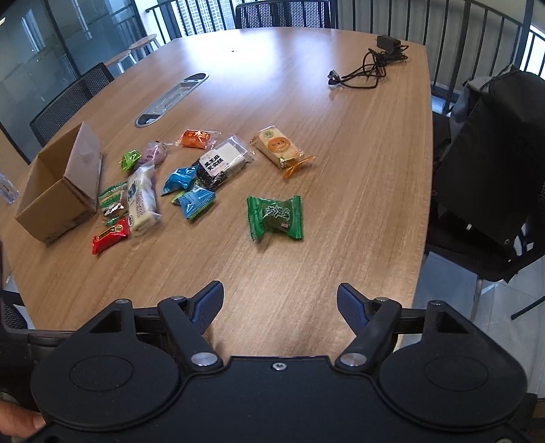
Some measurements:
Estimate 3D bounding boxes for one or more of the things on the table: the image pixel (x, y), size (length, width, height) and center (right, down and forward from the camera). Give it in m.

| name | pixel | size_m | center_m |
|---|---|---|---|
| green snack packet | [264, 215] | [0.061, 0.050, 0.035] | [0.004, -0.004, 0.293] |
| yellow snack packet | [276, 146] | [0.096, 0.045, 0.024] | [0.010, -0.101, 0.361] |

